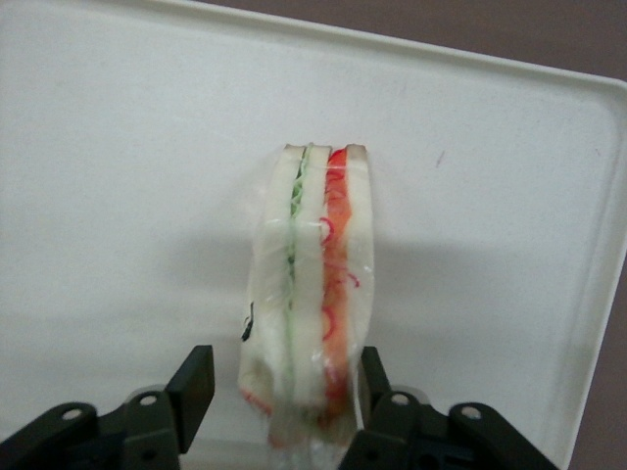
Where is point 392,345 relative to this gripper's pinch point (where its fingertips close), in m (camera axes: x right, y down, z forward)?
(0.059, 0.012, 0.071)

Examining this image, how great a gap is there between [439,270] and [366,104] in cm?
10.6

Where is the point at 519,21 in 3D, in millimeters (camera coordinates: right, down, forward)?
(113, -122, 211)

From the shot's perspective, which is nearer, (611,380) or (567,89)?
(567,89)

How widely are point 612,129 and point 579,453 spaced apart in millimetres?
210

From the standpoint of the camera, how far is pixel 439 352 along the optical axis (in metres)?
0.237

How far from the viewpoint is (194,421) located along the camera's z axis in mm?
131

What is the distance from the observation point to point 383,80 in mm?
210

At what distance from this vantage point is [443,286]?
0.756ft

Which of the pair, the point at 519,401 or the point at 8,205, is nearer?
the point at 8,205

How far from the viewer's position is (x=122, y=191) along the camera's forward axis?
210mm

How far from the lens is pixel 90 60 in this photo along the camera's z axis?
0.199 meters

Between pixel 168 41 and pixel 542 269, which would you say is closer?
pixel 168 41

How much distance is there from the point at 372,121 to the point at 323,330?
124 mm

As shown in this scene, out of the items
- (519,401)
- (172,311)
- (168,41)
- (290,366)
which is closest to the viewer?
(290,366)

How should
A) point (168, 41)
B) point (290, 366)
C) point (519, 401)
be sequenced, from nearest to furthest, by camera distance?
point (290, 366) < point (168, 41) < point (519, 401)

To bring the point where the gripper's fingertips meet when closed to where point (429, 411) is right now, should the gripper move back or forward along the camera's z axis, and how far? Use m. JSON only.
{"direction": "back", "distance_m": 0.050}

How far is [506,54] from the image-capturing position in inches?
8.37

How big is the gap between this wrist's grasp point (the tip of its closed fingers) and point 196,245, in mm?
92

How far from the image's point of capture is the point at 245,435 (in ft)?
0.777

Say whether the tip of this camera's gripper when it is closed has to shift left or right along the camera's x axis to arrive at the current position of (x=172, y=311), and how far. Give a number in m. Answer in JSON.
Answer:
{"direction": "left", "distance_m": 0.072}

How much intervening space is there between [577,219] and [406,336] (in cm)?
12.6

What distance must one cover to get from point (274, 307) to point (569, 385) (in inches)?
8.47

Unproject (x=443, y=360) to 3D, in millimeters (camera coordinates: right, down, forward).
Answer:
(80, 76, 238)

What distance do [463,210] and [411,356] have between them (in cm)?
9.5

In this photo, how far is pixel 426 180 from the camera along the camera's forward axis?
0.722 feet

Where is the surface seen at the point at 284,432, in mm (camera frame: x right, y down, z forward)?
(-12, 76, 149)
